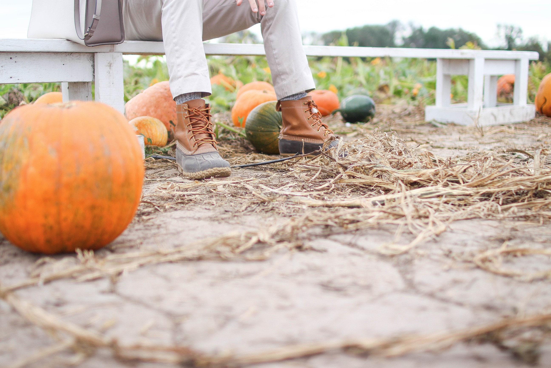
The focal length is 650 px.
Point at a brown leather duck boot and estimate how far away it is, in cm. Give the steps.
Position in the image: (198, 143)
Edge pixels: (187, 101), (206, 177)
Apparent span = √((206 - 187)² + (177 - 101)²) = 78 px
Real span ≈ 24.4 cm
Distance from the camera = focal length × real span / apparent span = 650 × 24.4 / 78 = 203.3 cm
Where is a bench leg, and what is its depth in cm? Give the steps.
Position in the image: (110, 79)
Edge pixels: (105, 52), (115, 109)
Apparent span = √((115 - 105)² + (109 - 52)²) = 58 px
Real span ≈ 19.4 cm
Distance from the camera = focal length × real span / apparent span = 650 × 19.4 / 58 = 217.4 cm
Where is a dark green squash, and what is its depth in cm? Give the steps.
Position in the image: (264, 128)
Edge pixels: (263, 103), (265, 153)
Apparent span = √((265 - 263)² + (153 - 103)²) = 50 px
Real span ≈ 17.8 cm
Distance from the camera = focal length × real span / apparent span = 650 × 17.8 / 50 = 231.4 cm
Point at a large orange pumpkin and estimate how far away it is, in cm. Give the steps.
Position in the image: (155, 106)
Edge pixels: (134, 96), (175, 115)
Apparent span = √((175 - 134)² + (115 - 96)²) = 45 px
Real span ≈ 17.6 cm
Distance from the camera = focal length × real span / apparent span = 650 × 17.6 / 45 = 254.2 cm
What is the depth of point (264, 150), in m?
2.37
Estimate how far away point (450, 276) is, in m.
1.34
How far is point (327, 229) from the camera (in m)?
1.53
